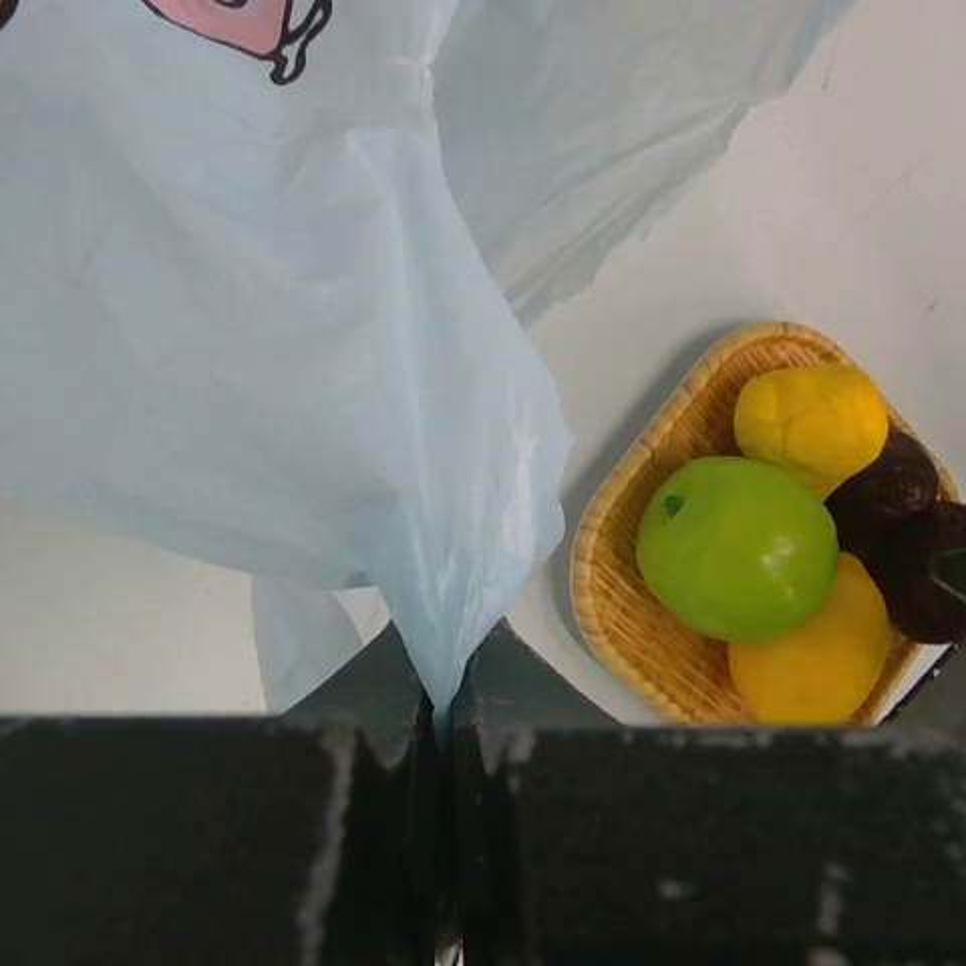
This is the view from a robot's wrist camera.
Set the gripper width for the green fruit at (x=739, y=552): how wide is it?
Maybe 8 cm.
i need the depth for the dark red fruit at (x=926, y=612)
36 cm.
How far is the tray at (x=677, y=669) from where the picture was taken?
37 cm or so.
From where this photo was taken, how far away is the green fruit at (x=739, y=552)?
Roughly 31 cm from the viewpoint.
